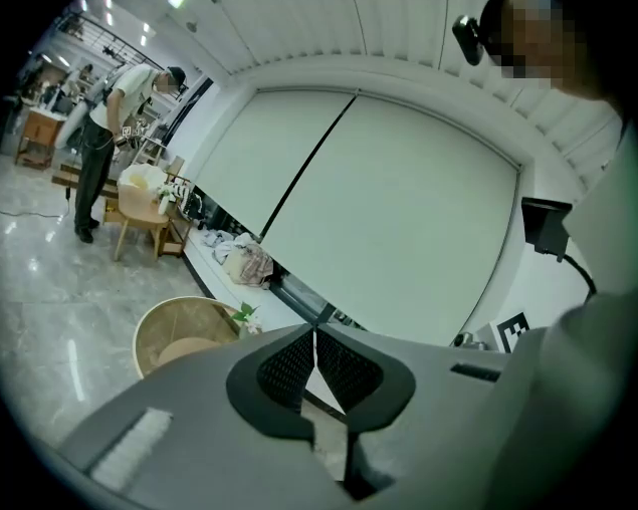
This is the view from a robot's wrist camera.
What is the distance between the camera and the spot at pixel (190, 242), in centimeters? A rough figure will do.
~144 cm.

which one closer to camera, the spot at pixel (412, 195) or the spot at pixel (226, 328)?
The spot at pixel (226, 328).

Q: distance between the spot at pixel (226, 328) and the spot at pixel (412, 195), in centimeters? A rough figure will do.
~153 cm.

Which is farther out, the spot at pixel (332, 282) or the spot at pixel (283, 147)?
The spot at pixel (283, 147).

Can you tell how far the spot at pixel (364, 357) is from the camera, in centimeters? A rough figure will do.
~6 cm.

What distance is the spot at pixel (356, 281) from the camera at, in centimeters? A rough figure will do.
~105 cm.

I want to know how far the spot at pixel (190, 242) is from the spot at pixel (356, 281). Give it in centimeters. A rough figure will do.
~182 cm.

